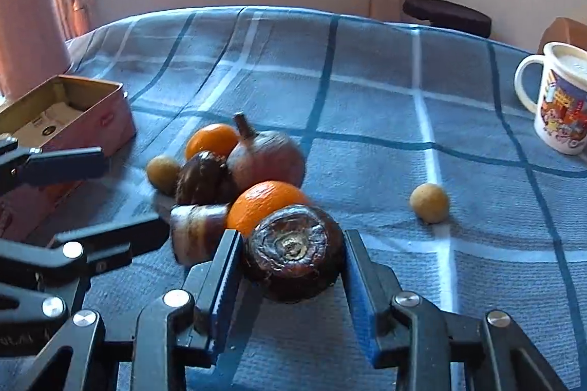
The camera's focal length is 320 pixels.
> If the dark brown round fruit seen at column 295, row 251 and the small yellow fruit seen at column 429, row 200 swapped places, on which side of the small yellow fruit seen at column 429, row 200 would the dark brown round fruit seen at column 295, row 251 then be in the image, right or left?
right
> If depth is the z coordinate along the optical axis, pointing away from the lens, is the depth of the dark brown round fruit seen at column 295, row 251 lower than that of the small yellow fruit seen at column 429, row 200?
yes
> Would a robot be mistaken if it reported that the dark brown round fruit seen at column 295, row 251 appears left of the small yellow fruit seen at column 429, row 200 in the camera image?
no
